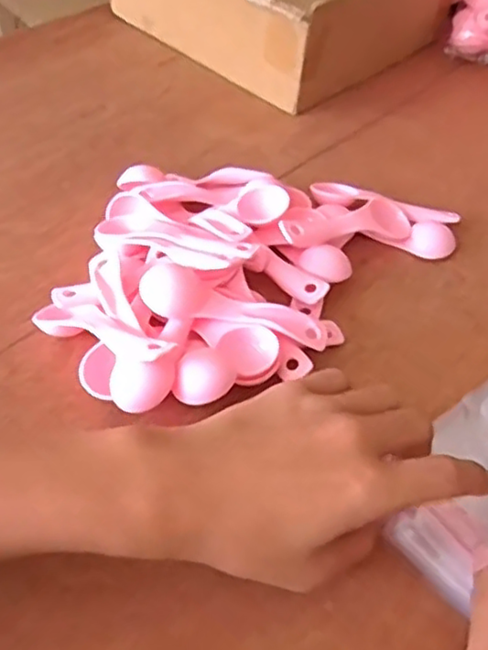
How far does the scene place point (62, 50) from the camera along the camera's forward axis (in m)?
0.674

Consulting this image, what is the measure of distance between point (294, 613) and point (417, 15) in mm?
606

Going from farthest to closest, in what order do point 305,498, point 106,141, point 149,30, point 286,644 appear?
point 149,30 > point 106,141 > point 286,644 > point 305,498

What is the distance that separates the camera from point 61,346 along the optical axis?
0.422 metres

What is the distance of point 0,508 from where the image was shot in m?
0.263

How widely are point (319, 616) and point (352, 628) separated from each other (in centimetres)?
1.6

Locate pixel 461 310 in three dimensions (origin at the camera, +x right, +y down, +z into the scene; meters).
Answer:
(0.153, -0.010, 0.477)

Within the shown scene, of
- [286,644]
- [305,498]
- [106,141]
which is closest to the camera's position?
[305,498]

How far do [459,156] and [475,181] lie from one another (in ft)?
0.133

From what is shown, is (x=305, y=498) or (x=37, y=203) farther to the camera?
(x=37, y=203)

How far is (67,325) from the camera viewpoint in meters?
0.409

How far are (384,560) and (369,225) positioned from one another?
9.70 inches

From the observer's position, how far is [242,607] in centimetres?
32.7

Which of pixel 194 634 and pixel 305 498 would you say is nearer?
pixel 305 498

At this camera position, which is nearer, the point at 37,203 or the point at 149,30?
the point at 37,203

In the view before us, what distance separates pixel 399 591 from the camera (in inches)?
13.13

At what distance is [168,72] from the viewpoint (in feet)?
2.242

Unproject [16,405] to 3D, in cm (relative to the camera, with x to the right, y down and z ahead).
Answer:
(-13.0, 4.6, 39.7)

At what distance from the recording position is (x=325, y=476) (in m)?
0.290

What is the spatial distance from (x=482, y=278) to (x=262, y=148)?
0.718ft

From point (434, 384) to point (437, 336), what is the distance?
0.137ft

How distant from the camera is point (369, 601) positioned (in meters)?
0.331

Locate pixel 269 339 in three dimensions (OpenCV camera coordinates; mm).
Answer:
(15, 8, 404)
